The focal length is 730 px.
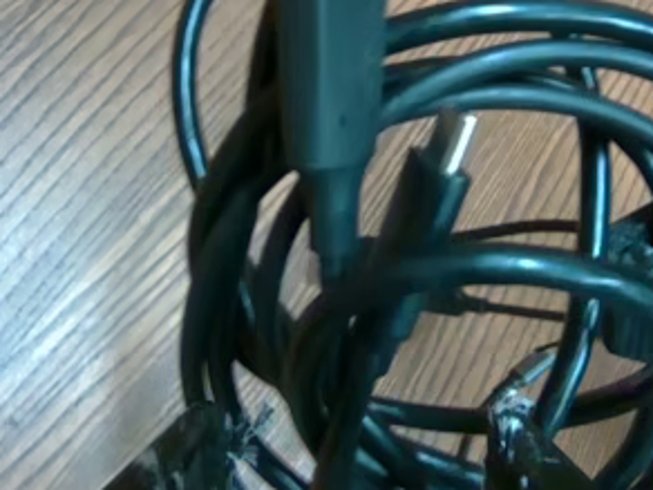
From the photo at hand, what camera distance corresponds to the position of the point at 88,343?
1.168ft

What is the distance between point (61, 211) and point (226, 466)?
0.295 m

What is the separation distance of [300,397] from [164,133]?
300 mm

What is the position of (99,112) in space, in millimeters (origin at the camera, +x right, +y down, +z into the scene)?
(-117, -69, 380)

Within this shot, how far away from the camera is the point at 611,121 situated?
0.345 ft

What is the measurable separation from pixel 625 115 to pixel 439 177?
0.106 ft

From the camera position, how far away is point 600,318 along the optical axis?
0.116 meters

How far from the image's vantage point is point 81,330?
1.168ft

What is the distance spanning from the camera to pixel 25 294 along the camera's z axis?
35.0cm

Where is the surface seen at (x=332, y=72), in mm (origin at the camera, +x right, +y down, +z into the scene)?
(1, -22, 91)

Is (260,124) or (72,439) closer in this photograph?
(260,124)

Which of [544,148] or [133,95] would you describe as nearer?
[133,95]

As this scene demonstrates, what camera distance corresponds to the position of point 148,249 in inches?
14.76

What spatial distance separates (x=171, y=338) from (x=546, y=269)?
0.969 feet

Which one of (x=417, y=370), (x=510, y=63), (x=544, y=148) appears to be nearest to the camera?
(x=510, y=63)

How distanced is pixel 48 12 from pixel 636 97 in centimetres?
40.5

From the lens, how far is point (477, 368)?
1.404 ft

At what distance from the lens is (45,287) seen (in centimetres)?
35.4

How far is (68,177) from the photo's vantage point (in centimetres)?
36.8

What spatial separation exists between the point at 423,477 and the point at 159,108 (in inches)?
12.10

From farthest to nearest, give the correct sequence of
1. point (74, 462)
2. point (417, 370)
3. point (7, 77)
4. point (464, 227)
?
point (464, 227), point (417, 370), point (7, 77), point (74, 462)

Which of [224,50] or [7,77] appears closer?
[7,77]

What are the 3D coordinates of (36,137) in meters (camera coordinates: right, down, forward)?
(-0.144, -0.054, 0.367)
